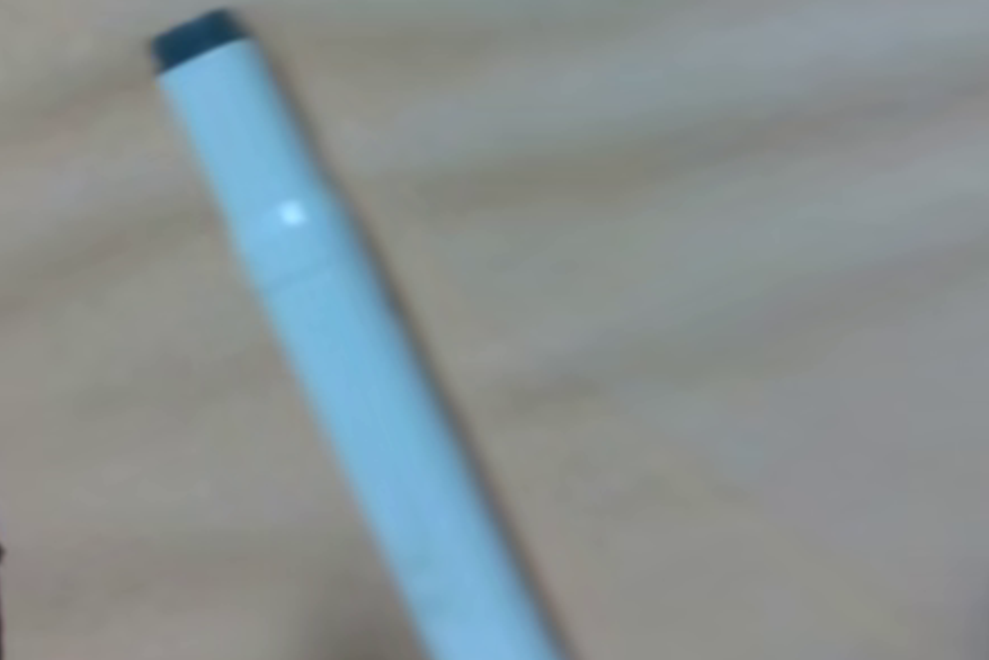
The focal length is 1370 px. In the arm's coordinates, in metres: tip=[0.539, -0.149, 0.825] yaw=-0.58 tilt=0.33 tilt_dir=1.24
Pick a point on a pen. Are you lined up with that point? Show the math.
Pen: pixel (478, 613)
Where the gripper would land: (523, 364)
Offset right in the image ~ -0.005 m
Offset up in the image ~ -0.032 m
Image right, in the arm's axes = (cos(yaw), sin(yaw)) = (cos(-0.58), sin(-0.58)) = (0.836, -0.548)
Image up, in the arm's axes = (-sin(yaw), cos(yaw)) = (0.548, 0.836)
Move = offset right * image right + offset up * image up = -0.005 * (0.836, -0.548) + (-0.032) * (0.548, 0.836) = (-0.022, -0.024) m
Target = tip + move = (0.539, -0.149) + (-0.022, -0.024) = (0.517, -0.173) m
Length of the move = sqrt((-0.022)**2 + (-0.024)**2) = 0.033 m
Lined up (within 0.02 m)? 0.033 >= 0.02, so no
